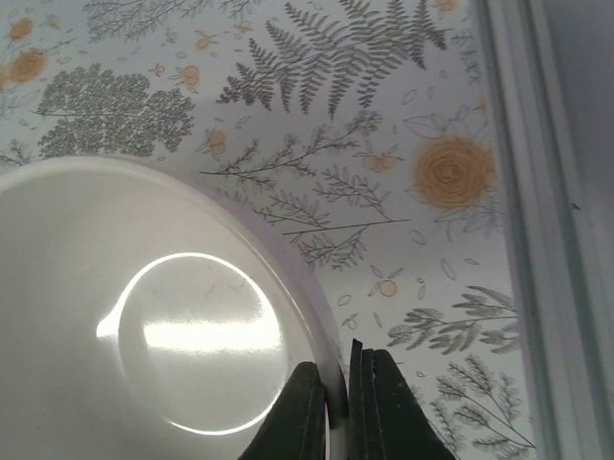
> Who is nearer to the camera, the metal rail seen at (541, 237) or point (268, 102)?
the metal rail seen at (541, 237)
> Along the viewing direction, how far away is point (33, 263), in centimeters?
12.5 centimeters
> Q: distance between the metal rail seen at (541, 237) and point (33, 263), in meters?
0.243 meters
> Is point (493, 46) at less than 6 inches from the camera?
no
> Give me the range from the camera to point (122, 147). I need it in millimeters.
307 millimeters
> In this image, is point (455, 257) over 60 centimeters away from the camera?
no
